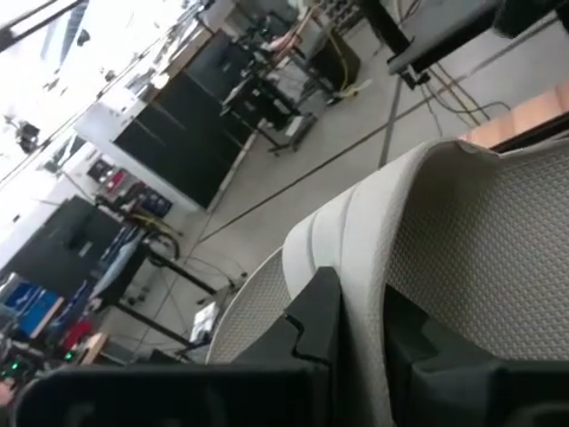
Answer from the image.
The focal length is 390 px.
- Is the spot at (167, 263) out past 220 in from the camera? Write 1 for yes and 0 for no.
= 0
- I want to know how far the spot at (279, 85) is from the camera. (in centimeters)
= 471.9
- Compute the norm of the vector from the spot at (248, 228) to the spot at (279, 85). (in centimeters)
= 187.1
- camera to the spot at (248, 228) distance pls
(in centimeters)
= 403.7
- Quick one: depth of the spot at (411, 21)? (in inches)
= 39.3
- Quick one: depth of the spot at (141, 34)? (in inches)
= 204.4
